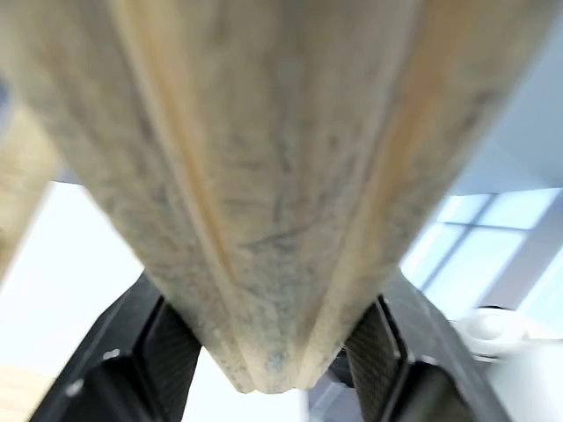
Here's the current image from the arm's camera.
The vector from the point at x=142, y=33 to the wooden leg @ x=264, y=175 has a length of 1.9cm.
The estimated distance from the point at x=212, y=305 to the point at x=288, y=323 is 1.8cm.
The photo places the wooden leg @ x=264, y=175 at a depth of 3.4cm.
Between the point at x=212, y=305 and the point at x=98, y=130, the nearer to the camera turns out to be the point at x=98, y=130.
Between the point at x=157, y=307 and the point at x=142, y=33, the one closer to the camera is the point at x=142, y=33.
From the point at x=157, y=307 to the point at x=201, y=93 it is 4.9cm.
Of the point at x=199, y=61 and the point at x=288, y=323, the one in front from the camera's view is the point at x=199, y=61.
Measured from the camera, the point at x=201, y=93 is 2.9cm away.
